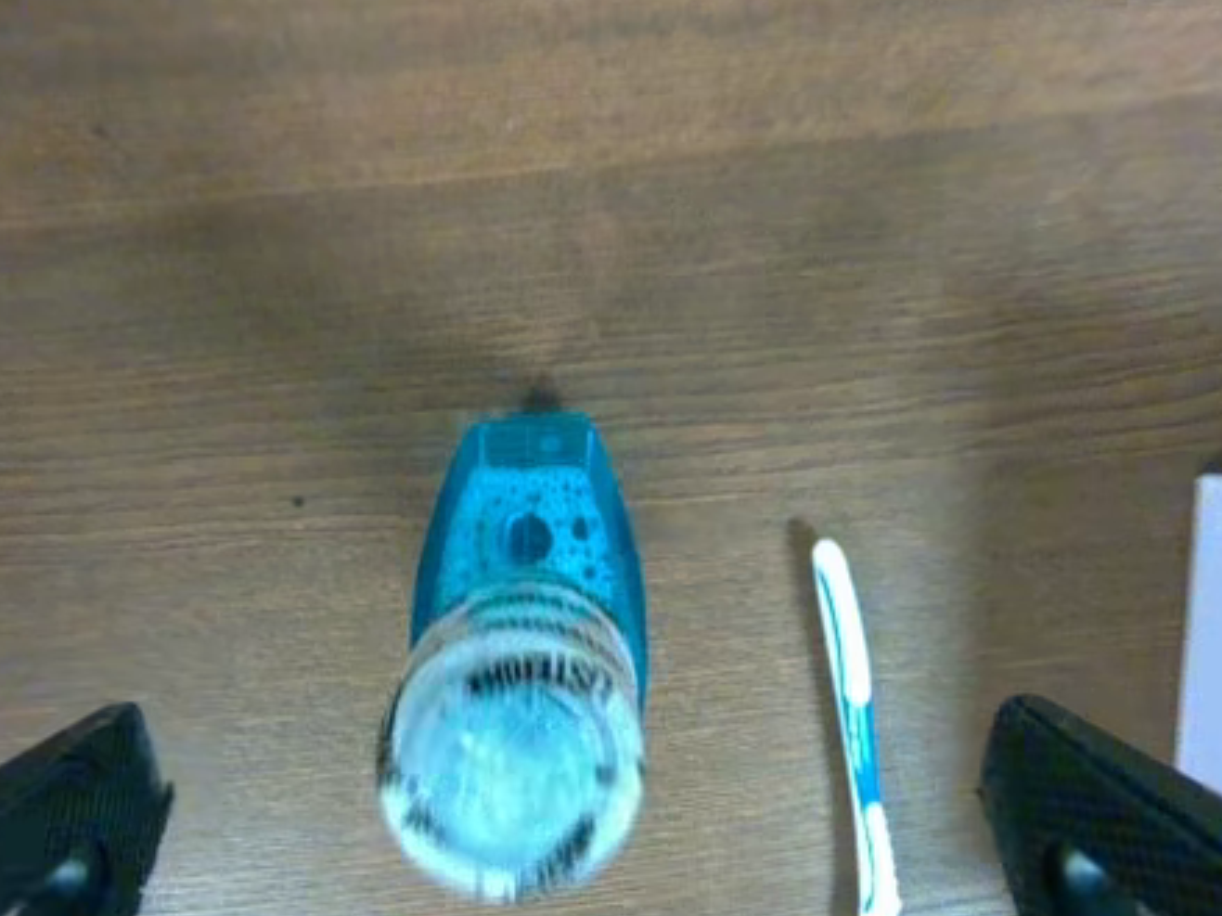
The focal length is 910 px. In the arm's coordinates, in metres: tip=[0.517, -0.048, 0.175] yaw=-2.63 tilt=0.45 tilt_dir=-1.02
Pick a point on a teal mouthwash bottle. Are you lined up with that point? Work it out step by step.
Teal mouthwash bottle: pixel (527, 655)
Going straight down, the gripper lands at: (574, 733)
Error right in the picture ≈ -0.006 m
Error up in the picture ≈ 0.008 m
Picture right, in the arm's axes = (cos(yaw), sin(yaw)) = (cos(-2.63), sin(-2.63)) = (-0.872, -0.490)
Picture up, in the arm's axes = (-sin(yaw), cos(yaw)) = (0.490, -0.872)
Move = error right * picture right + error up * picture up = -0.006 * (-0.872, -0.490) + 0.008 * (0.490, -0.872) = (0.009, -0.004) m
Goal = tip + move = (0.517, -0.048) + (0.009, -0.004) = (0.526, -0.052) m
Distance to move = sqrt(0.009^2 + (-0.004)^2) = 0.010 m
Lined up (within 0.02 m)? 0.010 < 0.02, so yes
